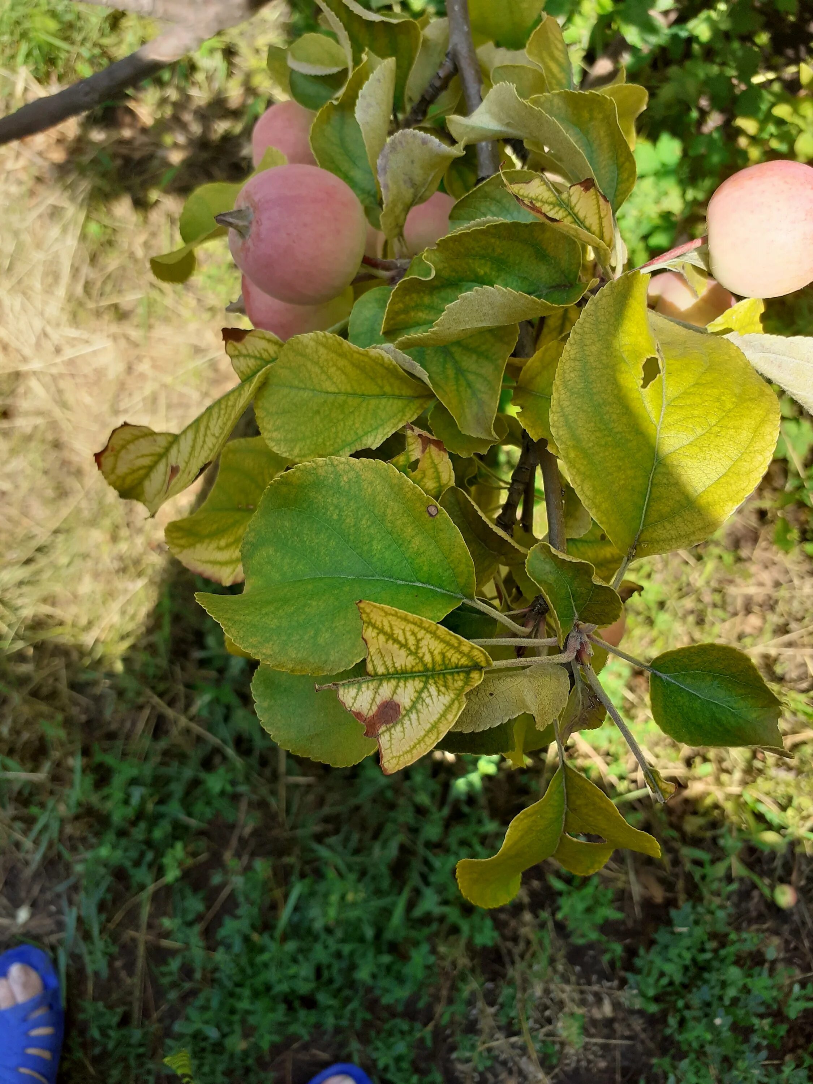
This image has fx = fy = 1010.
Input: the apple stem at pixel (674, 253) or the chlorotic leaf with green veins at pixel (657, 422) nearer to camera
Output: The chlorotic leaf with green veins.
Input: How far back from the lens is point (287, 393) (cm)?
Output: 37.6 centimetres.
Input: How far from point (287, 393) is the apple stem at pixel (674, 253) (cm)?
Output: 16.7 centimetres.
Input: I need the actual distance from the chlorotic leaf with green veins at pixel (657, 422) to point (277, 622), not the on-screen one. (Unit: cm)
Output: 14.4 centimetres.
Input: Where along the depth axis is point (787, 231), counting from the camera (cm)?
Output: 37.6 centimetres.
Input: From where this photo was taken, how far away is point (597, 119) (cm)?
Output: 36.8 centimetres.
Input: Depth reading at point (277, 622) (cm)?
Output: 34.0 centimetres.
